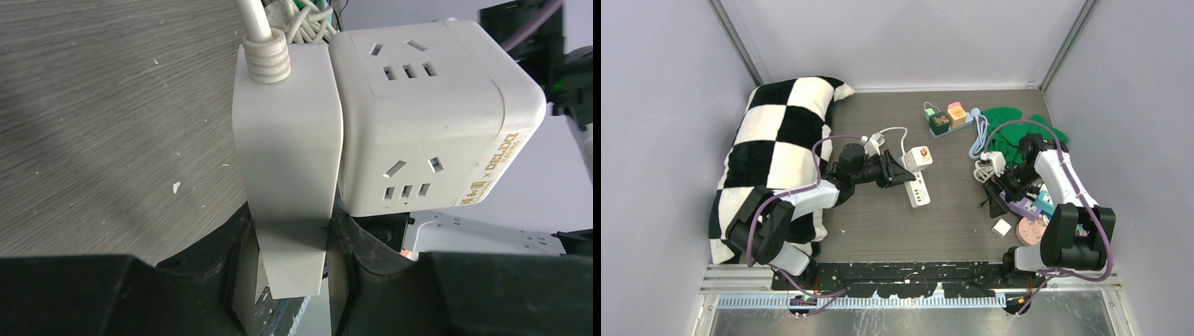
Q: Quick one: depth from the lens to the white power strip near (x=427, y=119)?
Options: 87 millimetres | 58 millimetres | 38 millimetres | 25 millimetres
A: 87 millimetres
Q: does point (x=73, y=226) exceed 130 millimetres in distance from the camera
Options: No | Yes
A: Yes
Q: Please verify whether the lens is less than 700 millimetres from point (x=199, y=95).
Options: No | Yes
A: Yes
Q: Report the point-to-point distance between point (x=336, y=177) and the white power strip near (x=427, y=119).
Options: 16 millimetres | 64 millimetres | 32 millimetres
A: 32 millimetres
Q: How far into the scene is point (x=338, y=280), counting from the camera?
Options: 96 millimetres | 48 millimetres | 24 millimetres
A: 96 millimetres
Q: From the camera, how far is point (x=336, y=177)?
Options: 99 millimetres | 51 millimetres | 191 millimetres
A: 99 millimetres
